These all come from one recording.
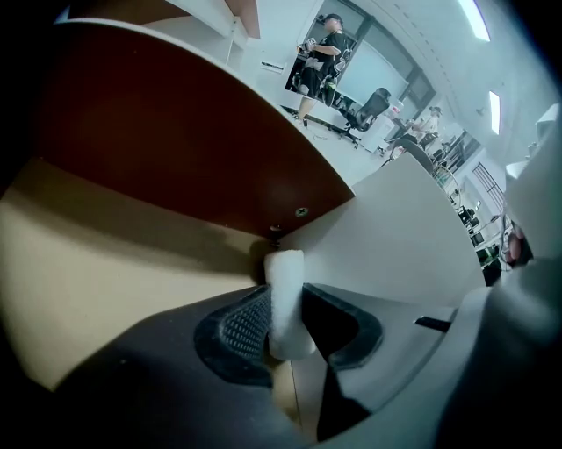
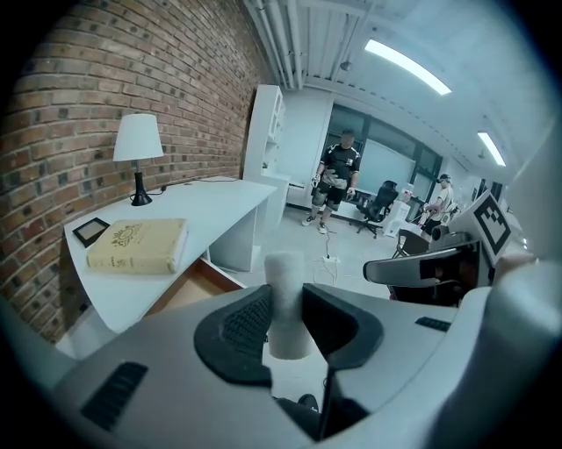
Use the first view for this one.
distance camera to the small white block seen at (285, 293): 0.10 meters.
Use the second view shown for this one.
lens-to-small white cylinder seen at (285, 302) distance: 0.10 meters.
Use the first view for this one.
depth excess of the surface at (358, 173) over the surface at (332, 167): 1.38 meters.
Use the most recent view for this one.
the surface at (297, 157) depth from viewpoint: 2.65 meters.
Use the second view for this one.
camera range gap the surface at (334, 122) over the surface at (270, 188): 1.39 meters.
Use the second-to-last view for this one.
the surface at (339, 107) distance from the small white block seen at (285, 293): 3.34 meters.
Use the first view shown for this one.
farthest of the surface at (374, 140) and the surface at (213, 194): The surface at (374, 140).
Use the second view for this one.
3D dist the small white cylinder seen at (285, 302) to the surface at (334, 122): 3.54 meters.
